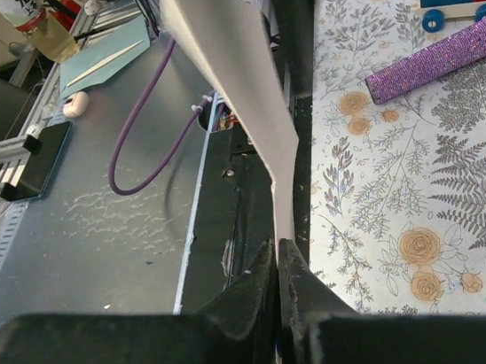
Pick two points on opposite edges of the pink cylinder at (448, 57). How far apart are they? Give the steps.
True span: about 3.8 cm
Endpoints: (440, 41), (454, 70)
Apparent span = sqrt((454 - 440)^2 + (70 - 41)^2) = 32 px
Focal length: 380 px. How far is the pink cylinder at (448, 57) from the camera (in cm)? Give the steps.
Depth = focal length * true span / apparent span = 380 * 3.8 / 32 = 45.1 cm
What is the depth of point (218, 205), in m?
0.493
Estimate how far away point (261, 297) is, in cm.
8.8
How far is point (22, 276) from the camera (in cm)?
56.1
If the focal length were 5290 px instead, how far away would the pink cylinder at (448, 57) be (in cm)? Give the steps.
Depth = focal length * true span / apparent span = 5290 * 3.8 / 32 = 628.2 cm
